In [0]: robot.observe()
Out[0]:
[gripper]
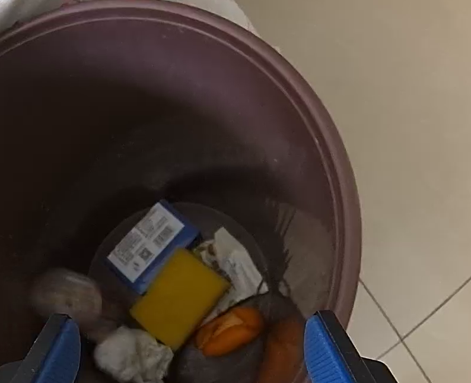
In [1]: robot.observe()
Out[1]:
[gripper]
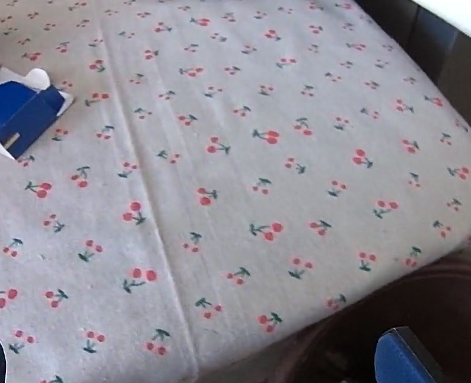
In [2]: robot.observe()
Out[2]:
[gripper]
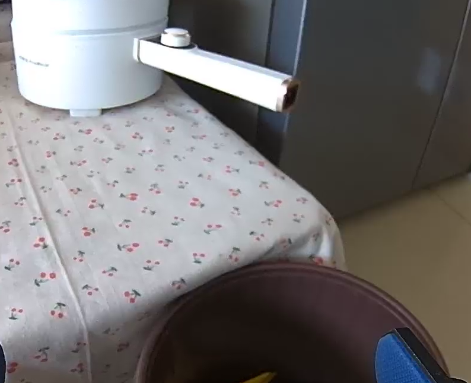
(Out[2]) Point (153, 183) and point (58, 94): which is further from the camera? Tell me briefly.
Probably point (58, 94).
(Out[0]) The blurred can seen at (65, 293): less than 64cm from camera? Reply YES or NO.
YES.
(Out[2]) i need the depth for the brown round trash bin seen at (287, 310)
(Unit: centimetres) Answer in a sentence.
It's about 40.4cm away.
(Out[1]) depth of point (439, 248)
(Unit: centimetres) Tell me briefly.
22.6cm, roughly.
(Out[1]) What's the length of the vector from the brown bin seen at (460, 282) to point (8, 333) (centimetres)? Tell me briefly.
About 28.5cm.
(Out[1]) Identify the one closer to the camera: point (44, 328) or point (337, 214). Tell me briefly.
Point (44, 328), I think.
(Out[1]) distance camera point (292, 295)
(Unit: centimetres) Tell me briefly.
Around 20.0cm.
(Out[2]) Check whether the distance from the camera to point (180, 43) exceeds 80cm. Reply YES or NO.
NO.
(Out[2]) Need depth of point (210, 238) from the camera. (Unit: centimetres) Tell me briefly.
34.7cm, roughly.
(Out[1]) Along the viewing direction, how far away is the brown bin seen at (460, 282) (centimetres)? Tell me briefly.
24.8cm or so.
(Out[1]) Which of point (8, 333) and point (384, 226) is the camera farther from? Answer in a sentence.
Point (384, 226) is the farther one.
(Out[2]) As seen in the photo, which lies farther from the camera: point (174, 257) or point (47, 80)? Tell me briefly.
Point (47, 80), by depth.
